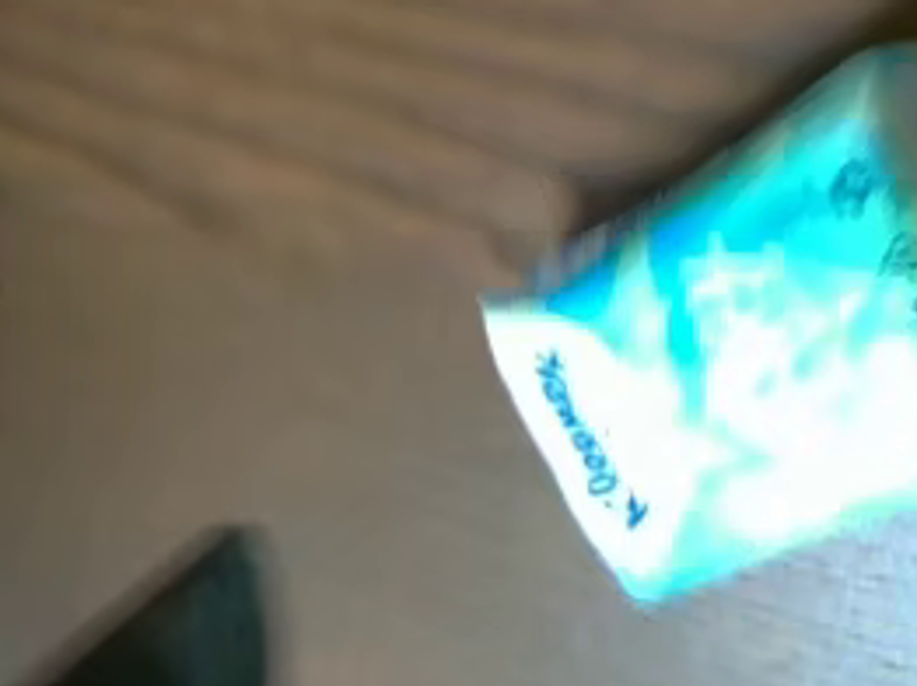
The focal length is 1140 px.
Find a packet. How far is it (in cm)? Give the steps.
Location: (799, 351)
Edge pixels: (695, 177), (883, 513)
Size in pixels = √((883 − 695)² + (513 − 177)²) = 385 px
Actual size ≈ 4.8 cm
Depth = focal length × actual size / size in pixels = 1140 × 4.8 / 385 = 14.2 cm
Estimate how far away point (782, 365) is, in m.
0.138
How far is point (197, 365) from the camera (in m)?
0.250
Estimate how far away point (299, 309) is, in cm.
23.0
